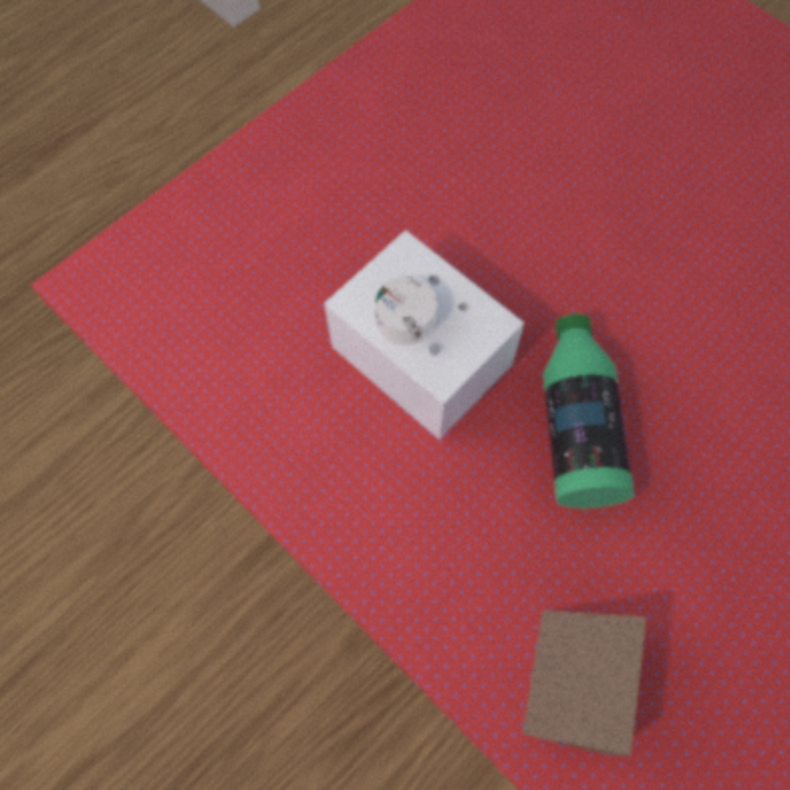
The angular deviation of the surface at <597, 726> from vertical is 44°.
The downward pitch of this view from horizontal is 67°.
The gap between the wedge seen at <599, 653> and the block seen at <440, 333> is 161 mm.
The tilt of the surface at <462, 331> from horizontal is 0°.
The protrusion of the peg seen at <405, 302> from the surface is 25 mm.
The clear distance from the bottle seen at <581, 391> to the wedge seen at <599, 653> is 83 mm.
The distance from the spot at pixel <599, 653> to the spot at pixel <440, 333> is 264 mm.
